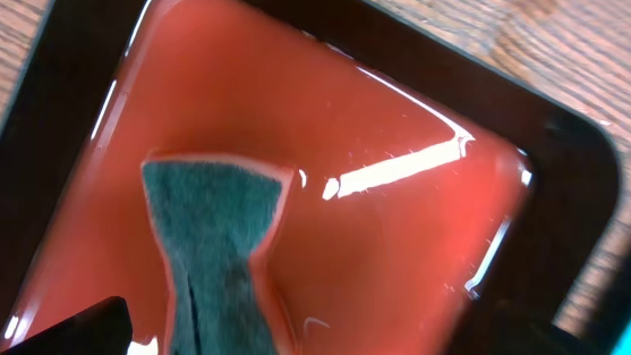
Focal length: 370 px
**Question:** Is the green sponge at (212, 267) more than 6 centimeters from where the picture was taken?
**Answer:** Yes.

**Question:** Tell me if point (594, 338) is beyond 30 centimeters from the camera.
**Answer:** No.

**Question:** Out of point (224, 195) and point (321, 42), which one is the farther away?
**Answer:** point (321, 42)

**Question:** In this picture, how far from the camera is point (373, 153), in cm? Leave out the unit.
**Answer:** 15.0

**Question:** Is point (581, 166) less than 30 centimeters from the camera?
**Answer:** Yes.

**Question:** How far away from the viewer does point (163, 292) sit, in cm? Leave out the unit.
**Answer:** 14.9

